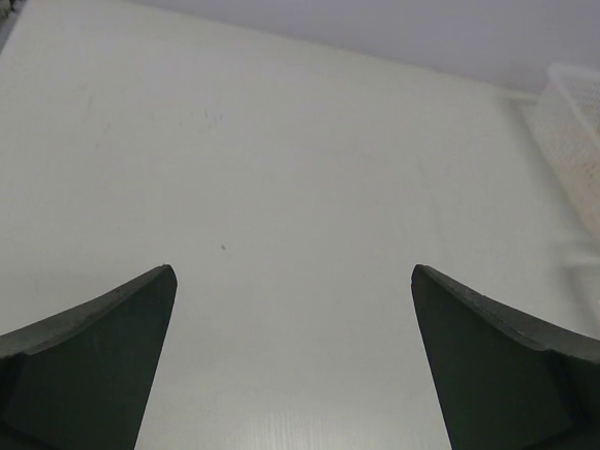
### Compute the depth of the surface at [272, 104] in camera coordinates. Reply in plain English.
The camera is 60.0 centimetres from the surface at [272, 104].

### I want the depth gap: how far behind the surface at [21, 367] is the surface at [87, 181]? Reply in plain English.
The surface at [87, 181] sits 38.0 centimetres further back.

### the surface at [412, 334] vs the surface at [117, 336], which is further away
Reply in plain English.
The surface at [412, 334] is more distant.

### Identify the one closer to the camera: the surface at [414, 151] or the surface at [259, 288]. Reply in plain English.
The surface at [259, 288] is the nearer one.

